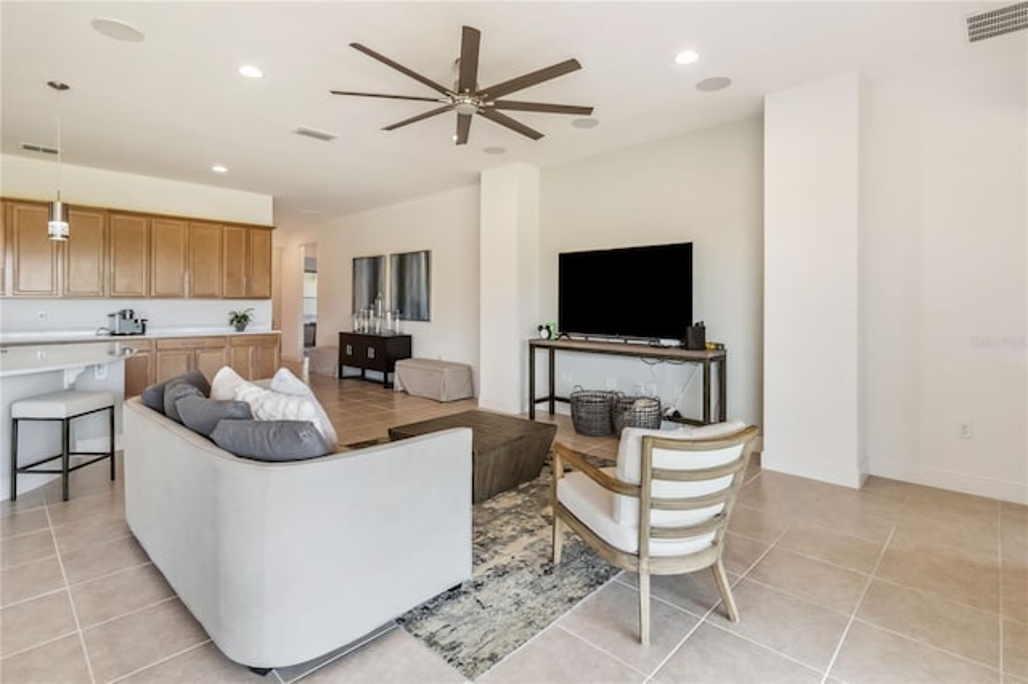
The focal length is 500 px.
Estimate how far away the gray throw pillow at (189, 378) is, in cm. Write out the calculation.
Endpoints: (142, 403), (207, 379)
Physical size ≈ 37.0 cm
Size in pixels = √((207 - 142)² + (403 - 379)²) = 69 px
Depth = focal length × physical size / size in pixels = 500 × 37.0 / 69 = 268.1 cm
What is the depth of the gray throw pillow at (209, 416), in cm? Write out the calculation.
Endpoints: (176, 408), (252, 417)
Physical size ≈ 32.3 cm
Size in pixels = √((252 - 176)² + (417 - 408)²) = 77 px
Depth = focal length × physical size / size in pixels = 500 × 32.3 / 77 = 209.7 cm
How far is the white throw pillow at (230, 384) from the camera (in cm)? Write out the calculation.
Endpoints: (236, 371), (213, 399)
Physical size ≈ 19.2 cm
Size in pixels = √((236 - 213)² + (399 - 371)²) = 36 px
Depth = focal length × physical size / size in pixels = 500 × 19.2 / 36 = 266.7 cm
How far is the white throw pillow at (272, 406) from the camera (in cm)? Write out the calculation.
Endpoints: (233, 396), (320, 420)
Physical size ≈ 40.7 cm
Size in pixels = √((320 - 233)² + (420 - 396)²) = 90 px
Depth = focal length × physical size / size in pixels = 500 × 40.7 / 90 = 226.1 cm
